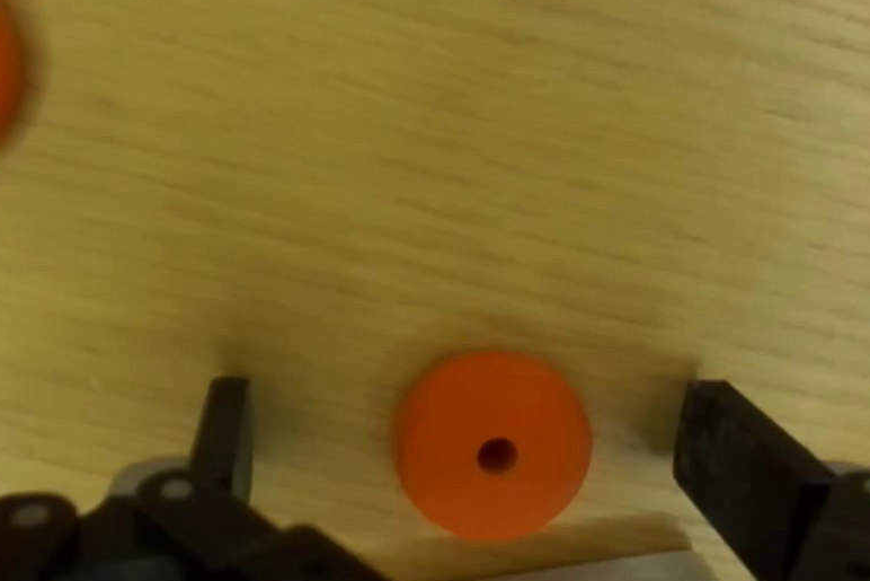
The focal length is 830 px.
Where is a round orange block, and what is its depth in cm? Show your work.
Location: (458, 448)
Edge pixels: (393, 444), (592, 444)
Apparent size = 592 − 393 = 199 px
True size ≈ 3.7 cm
Depth = focal length × true size / apparent size = 830 × 3.7 / 199 = 15.4 cm
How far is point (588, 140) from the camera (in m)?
0.145
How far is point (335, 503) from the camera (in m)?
0.167
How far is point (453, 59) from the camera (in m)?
0.141
